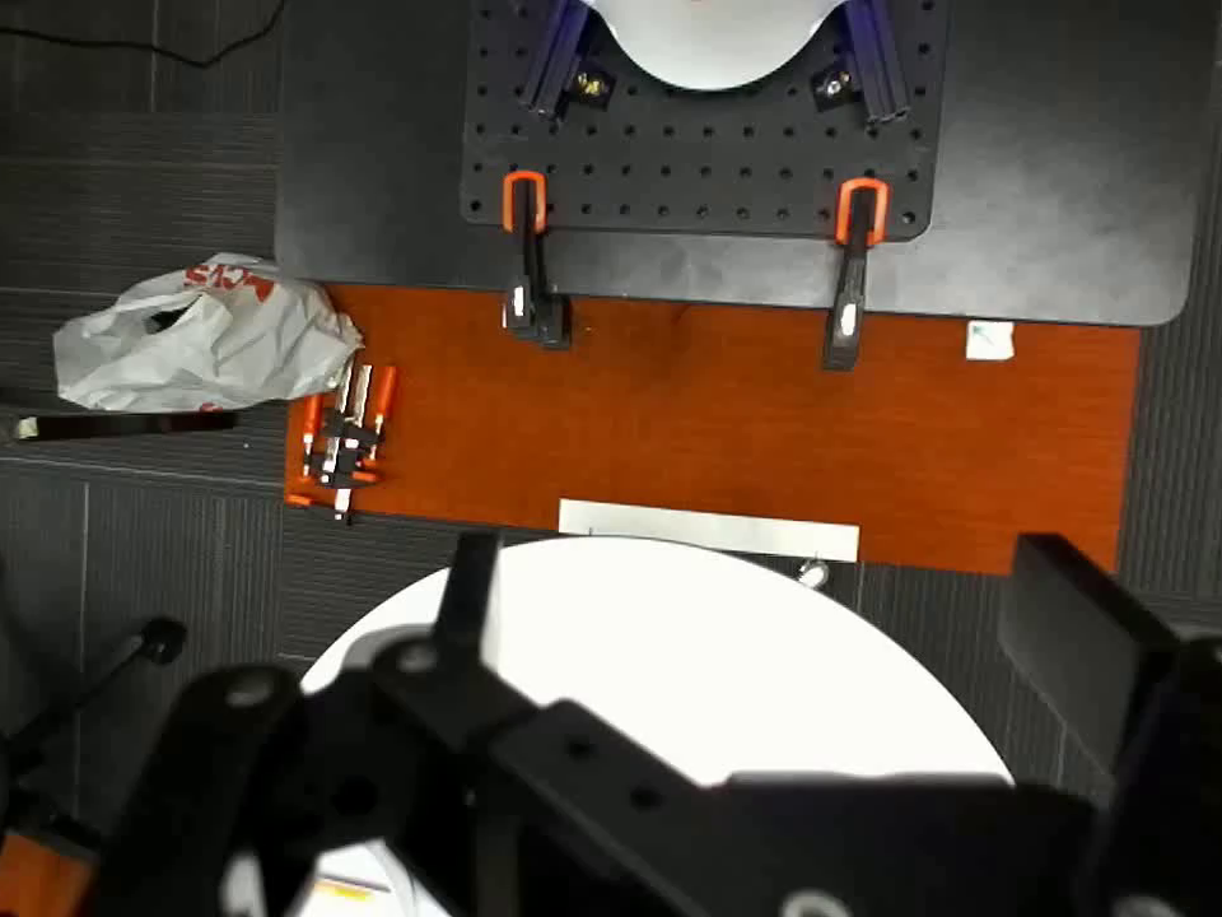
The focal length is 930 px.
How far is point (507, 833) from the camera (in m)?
0.096
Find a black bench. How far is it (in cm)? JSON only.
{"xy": [379, 178], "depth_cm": 66.2}
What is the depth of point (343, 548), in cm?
156.7
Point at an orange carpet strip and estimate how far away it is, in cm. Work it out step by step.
Pixel: (696, 406)
Endpoints: (389, 414), (1129, 455)
Apparent size = sqrt((1129 - 389)^2 + (455 - 414)^2) = 741 px
Real size ≈ 111.1 cm
Distance from the camera = focal length * real size / apparent size = 930 * 111.1 / 741 = 139.4 cm
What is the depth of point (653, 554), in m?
0.663
